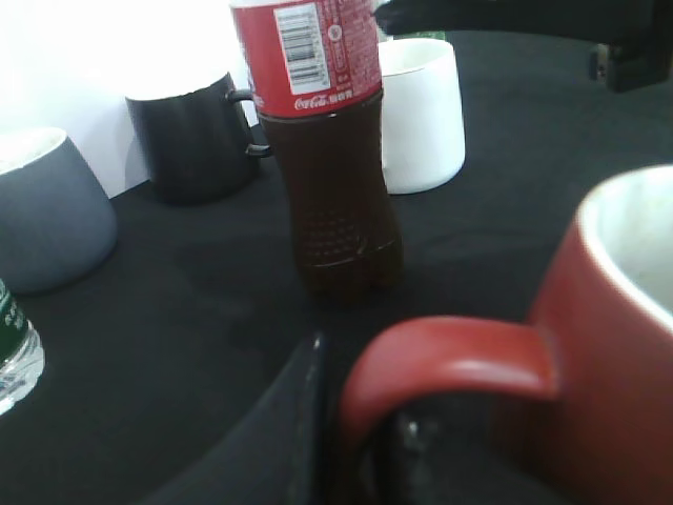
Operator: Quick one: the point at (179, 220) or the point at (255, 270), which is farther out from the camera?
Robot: point at (179, 220)
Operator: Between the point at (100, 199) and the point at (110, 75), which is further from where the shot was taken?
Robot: point at (110, 75)
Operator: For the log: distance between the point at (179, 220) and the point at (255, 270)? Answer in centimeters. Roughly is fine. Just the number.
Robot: 10
